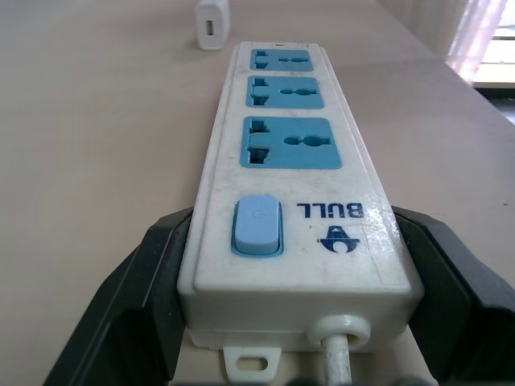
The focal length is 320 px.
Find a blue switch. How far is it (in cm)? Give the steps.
Pixel: (258, 212)
Endpoints: (234, 225), (280, 225)
Span in the image = 280 - 234 = 46 px
Real span ~ 1.1 cm
Depth = focal length * real span / span in the image = 320 * 1.1 / 46 = 7.7 cm
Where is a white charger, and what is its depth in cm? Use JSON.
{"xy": [212, 12], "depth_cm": 25.9}
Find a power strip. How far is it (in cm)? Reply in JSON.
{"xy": [298, 260], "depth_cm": 7.5}
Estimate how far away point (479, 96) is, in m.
0.220
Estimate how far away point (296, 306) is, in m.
0.073
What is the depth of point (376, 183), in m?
0.096
